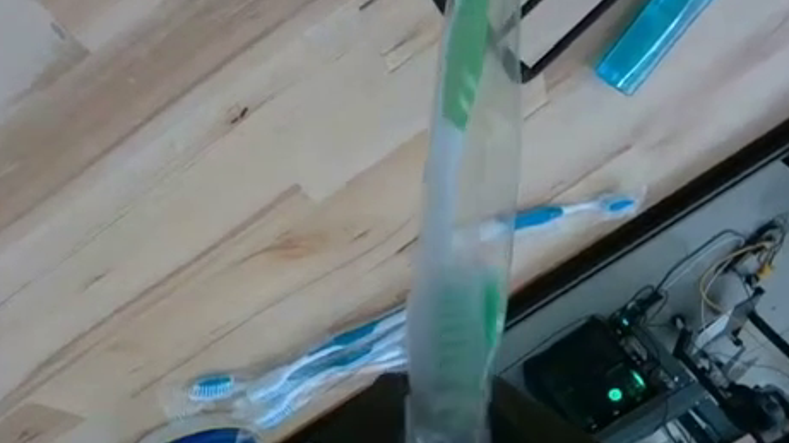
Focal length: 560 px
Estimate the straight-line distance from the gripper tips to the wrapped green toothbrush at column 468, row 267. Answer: The straight-line distance between the gripper tips and the wrapped green toothbrush at column 468, row 267 is 0.028 metres.
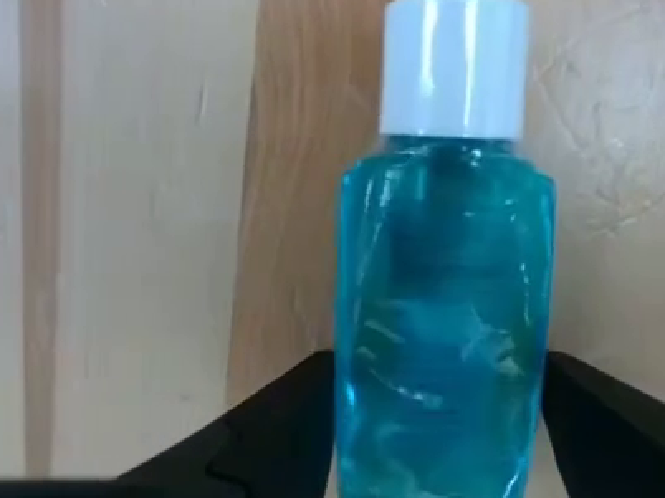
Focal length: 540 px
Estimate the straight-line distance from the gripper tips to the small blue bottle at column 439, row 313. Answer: The straight-line distance between the gripper tips and the small blue bottle at column 439, row 313 is 0.034 metres.
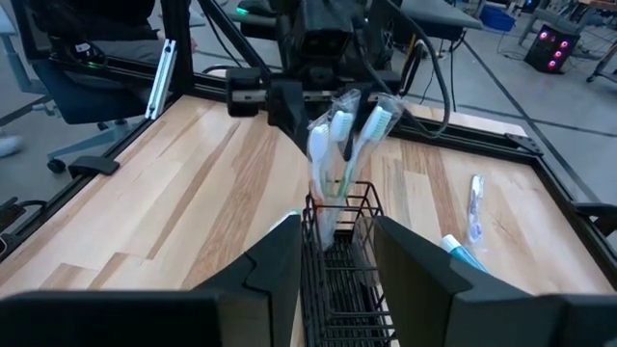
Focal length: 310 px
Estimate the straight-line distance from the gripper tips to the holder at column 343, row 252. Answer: The straight-line distance between the gripper tips and the holder at column 343, row 252 is 0.286 metres.
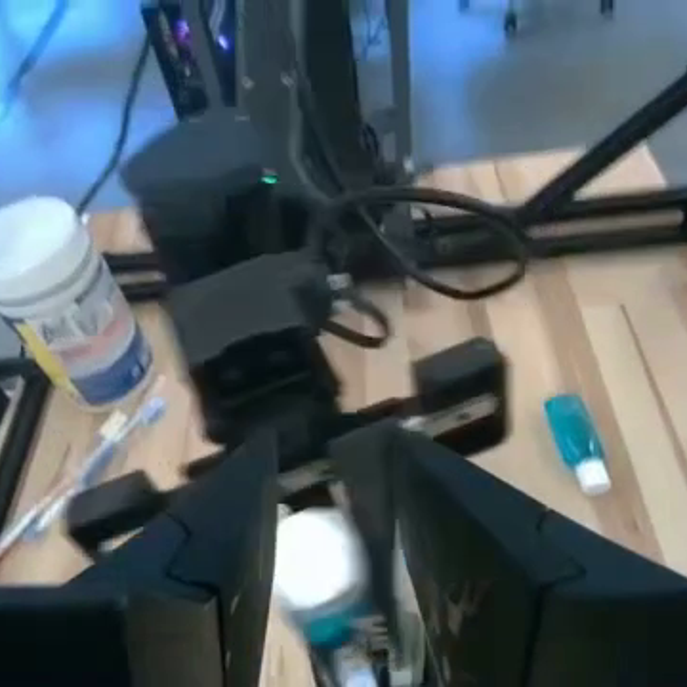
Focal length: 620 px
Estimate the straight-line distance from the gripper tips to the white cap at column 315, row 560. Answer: The straight-line distance between the gripper tips and the white cap at column 315, row 560 is 0.113 metres.
